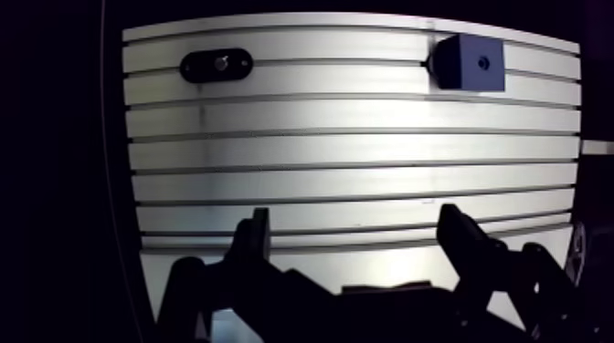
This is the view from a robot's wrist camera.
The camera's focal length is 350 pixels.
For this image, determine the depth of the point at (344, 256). ~518 mm.
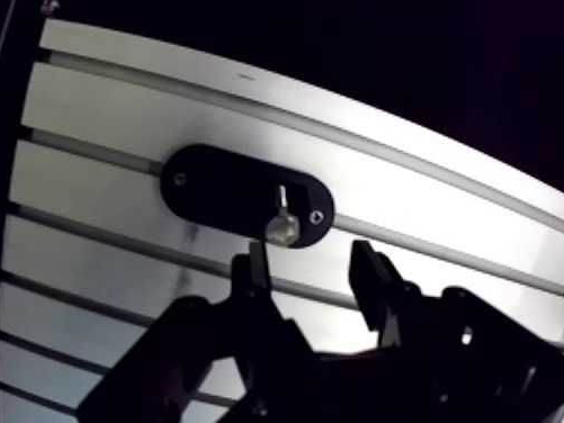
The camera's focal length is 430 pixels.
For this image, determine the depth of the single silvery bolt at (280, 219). ~210 mm.
